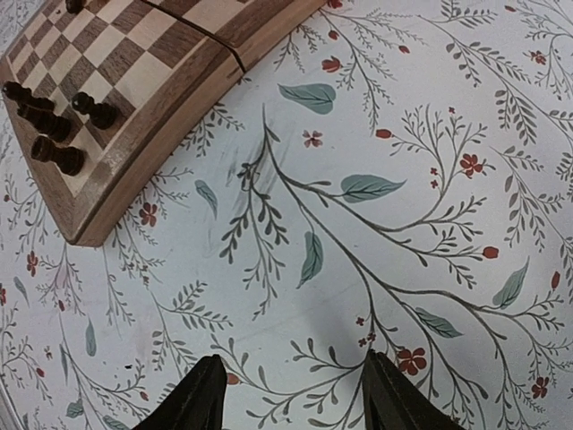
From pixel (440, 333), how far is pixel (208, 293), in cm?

around 12.1 centimeters

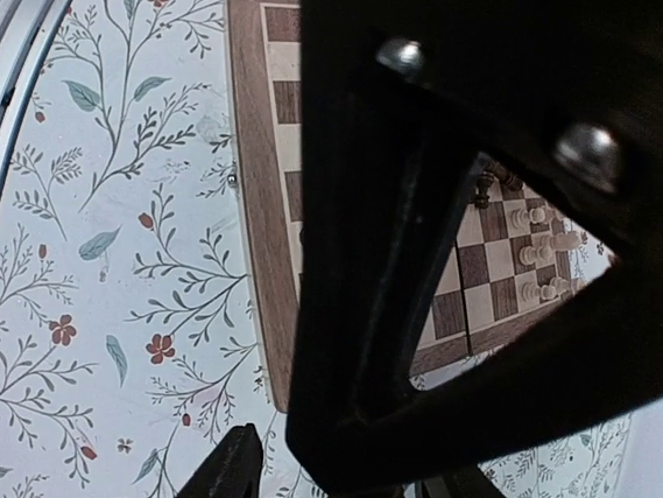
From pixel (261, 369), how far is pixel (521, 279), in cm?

around 21.5 centimeters

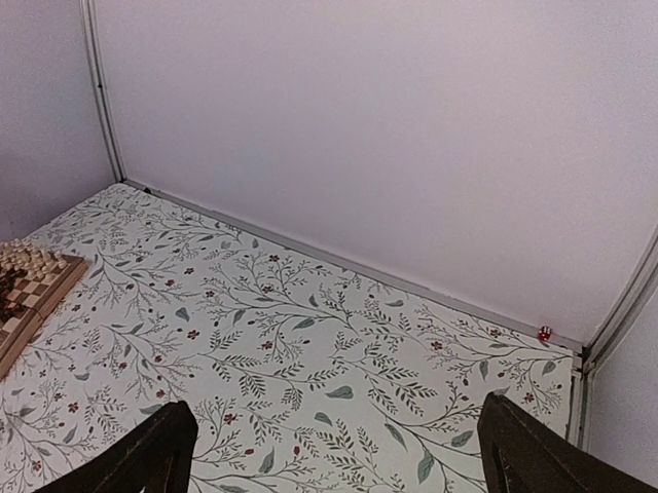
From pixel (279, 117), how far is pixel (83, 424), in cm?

around 51.9 centimeters

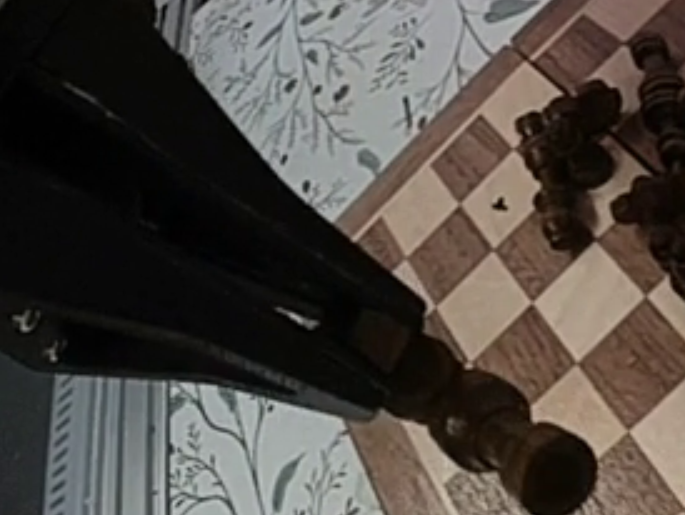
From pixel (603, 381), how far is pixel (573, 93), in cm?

around 11.6 centimeters

